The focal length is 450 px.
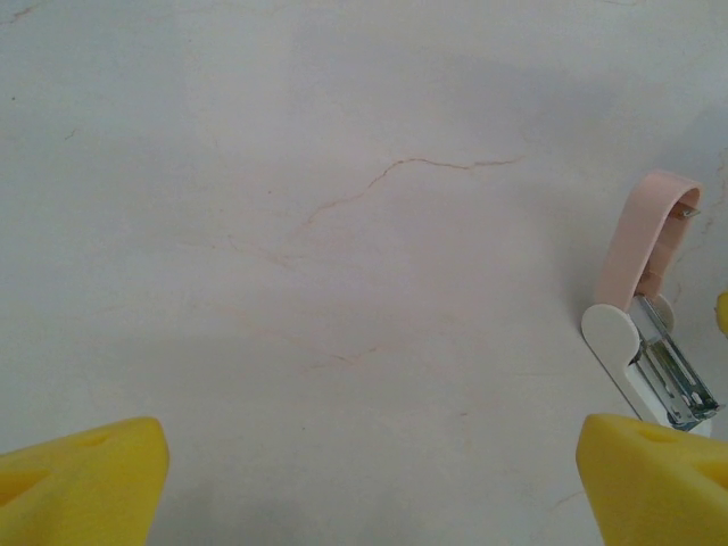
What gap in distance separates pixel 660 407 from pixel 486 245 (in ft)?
0.33

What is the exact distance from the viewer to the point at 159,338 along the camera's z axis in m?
0.16

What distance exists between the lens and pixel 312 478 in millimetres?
149

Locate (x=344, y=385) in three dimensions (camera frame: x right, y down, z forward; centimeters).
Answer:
(-0.8, 4.2, 16.8)

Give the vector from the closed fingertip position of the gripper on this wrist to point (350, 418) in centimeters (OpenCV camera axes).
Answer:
(-0.7, 1.8, 6.9)

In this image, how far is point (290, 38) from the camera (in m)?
0.27

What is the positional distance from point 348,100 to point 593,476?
218 mm

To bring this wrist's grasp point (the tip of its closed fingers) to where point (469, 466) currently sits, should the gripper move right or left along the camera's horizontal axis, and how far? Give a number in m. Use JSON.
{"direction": "right", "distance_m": 0.036}

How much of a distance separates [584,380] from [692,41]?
14.12 inches

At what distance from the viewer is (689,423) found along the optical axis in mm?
178

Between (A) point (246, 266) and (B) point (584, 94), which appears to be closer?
(A) point (246, 266)

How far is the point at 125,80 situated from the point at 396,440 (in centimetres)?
21.5

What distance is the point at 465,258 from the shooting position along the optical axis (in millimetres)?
210

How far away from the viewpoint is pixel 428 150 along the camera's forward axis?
0.794ft

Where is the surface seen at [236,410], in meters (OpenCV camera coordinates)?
(-0.045, 0.048, 0.155)

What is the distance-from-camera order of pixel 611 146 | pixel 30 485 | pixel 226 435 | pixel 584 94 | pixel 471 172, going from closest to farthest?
pixel 30 485 → pixel 226 435 → pixel 471 172 → pixel 611 146 → pixel 584 94

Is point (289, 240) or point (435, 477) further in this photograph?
point (289, 240)

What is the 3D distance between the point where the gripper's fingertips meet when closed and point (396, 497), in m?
0.07

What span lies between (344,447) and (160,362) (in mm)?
72

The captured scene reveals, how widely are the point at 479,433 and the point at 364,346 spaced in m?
0.06

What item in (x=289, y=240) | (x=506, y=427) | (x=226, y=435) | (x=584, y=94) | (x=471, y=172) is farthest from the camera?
(x=584, y=94)

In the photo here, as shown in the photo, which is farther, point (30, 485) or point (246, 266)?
point (246, 266)

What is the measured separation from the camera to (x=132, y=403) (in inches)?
5.90

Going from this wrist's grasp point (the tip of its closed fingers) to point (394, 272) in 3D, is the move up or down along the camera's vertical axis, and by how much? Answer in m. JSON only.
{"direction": "up", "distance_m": 0.035}

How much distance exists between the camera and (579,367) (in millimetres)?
192

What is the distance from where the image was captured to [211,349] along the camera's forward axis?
0.16 meters

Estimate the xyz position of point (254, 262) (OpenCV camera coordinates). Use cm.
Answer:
(-4.6, -0.4, 18.6)
